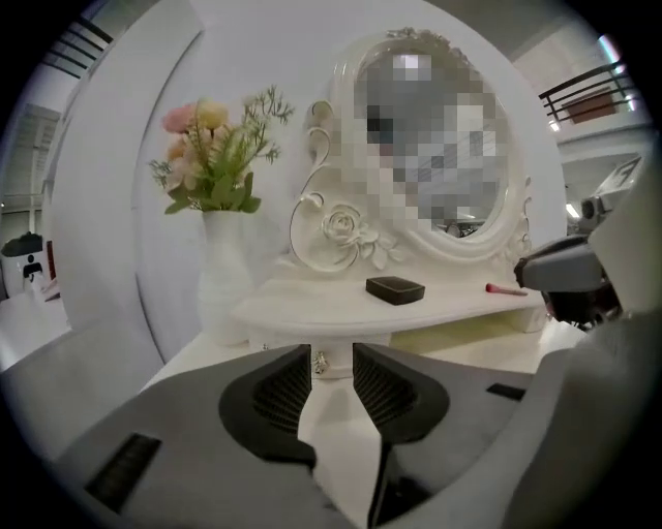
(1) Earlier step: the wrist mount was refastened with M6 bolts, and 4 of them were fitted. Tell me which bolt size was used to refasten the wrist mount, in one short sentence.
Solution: The wrist mount was refastened with M6 bolts.
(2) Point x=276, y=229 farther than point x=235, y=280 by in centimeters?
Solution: Around 6.1 cm.
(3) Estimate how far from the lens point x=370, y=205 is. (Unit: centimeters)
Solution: Around 24.6 cm.
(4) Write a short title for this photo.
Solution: Robot gripper facing an ornate white vanity
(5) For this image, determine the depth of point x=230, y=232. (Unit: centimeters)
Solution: Around 19.7 cm.
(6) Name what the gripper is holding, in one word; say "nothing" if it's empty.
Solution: Nothing
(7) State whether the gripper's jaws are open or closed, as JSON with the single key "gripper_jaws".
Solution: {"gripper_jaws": "open"}
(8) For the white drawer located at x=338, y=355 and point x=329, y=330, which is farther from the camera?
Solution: The white drawer located at x=338, y=355.
